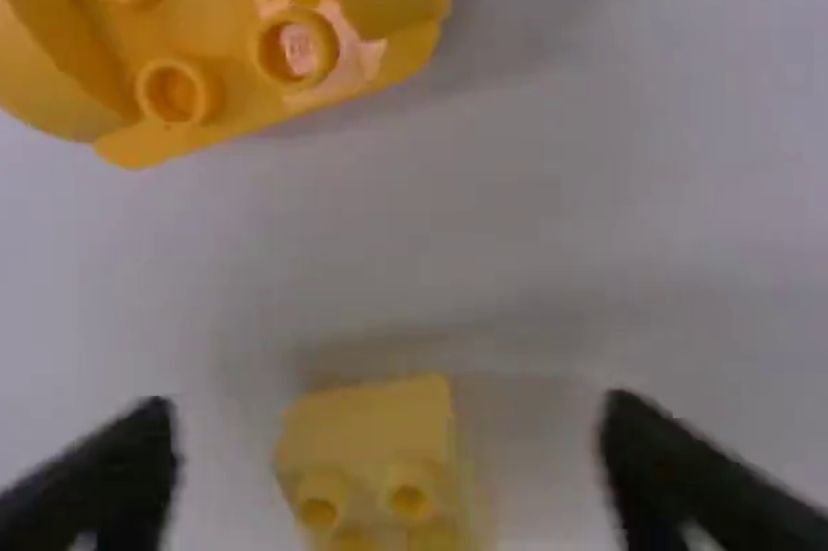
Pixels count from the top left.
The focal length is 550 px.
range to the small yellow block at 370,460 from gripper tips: 7 millimeters.
